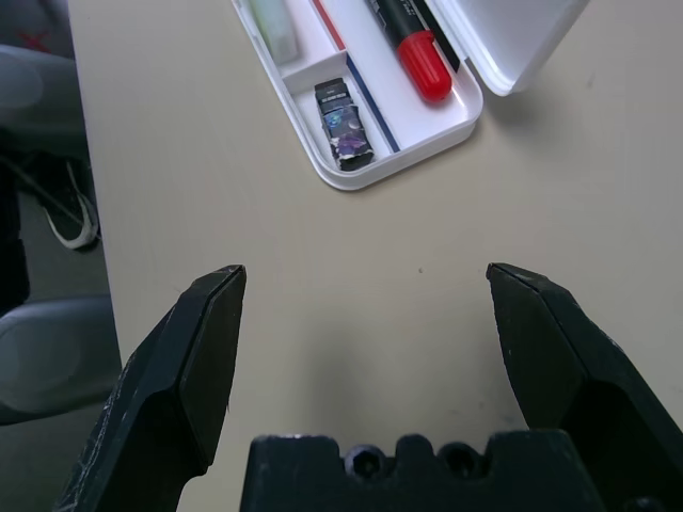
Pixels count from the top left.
Comparing the block located at [344, 122] with pixel [72, 377], the nearer to the camera is the block located at [344, 122].
Comparing pixel [321, 157] with pixel [20, 373], the nearer to the camera is pixel [321, 157].
The camera depth at pixel [602, 228] is 20.2 centimeters.
In this image, the depth of pixel [320, 77] is roughly 21.6 centimeters.
In the real scene, the block located at [344, 122] and pixel [279, 289] are separated by 8.7 centimeters, point to point.
Pixel [279, 289] has a depth from the camera of 19.9 centimeters.
